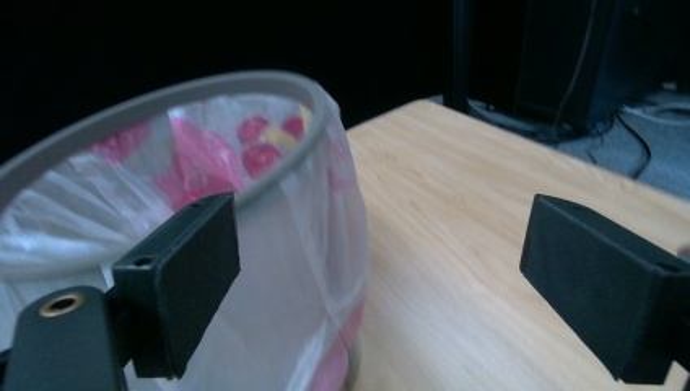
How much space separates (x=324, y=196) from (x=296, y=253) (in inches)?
1.35

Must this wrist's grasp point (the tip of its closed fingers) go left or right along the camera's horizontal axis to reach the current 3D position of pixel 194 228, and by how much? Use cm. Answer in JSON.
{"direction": "left", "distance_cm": 4.1}

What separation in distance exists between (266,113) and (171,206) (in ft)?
0.387

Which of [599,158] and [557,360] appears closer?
[557,360]

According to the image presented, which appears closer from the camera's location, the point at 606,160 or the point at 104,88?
the point at 104,88

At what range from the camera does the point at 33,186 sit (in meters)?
0.243

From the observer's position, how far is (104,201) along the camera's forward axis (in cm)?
27.0

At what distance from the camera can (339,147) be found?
0.208 m

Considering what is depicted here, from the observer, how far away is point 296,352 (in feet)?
0.682

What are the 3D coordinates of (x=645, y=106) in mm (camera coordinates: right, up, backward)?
(1463, 430, -1707)

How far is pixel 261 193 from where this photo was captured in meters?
0.162

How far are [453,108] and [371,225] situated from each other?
52.56 inches

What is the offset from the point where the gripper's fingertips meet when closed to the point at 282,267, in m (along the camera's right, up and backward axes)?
(-0.041, -0.031, -0.070)

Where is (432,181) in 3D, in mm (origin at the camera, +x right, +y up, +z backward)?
(137, 21, -553)

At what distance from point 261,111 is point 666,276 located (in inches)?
10.70

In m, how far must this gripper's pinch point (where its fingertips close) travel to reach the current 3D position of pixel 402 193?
0.438

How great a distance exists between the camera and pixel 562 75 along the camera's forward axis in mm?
1410

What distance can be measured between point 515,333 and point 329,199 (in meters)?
0.259

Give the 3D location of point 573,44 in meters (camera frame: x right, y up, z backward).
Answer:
(0.864, 0.566, -1.323)

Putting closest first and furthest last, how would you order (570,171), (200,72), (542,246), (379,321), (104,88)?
(542,246), (379,321), (570,171), (104,88), (200,72)

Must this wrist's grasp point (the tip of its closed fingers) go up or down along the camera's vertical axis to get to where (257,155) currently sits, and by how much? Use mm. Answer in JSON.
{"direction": "up", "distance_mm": 40}

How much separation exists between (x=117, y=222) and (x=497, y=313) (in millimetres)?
357

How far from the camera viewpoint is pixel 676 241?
390mm

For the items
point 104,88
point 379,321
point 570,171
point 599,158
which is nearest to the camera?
point 379,321

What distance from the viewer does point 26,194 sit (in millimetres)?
241

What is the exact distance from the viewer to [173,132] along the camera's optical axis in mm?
296
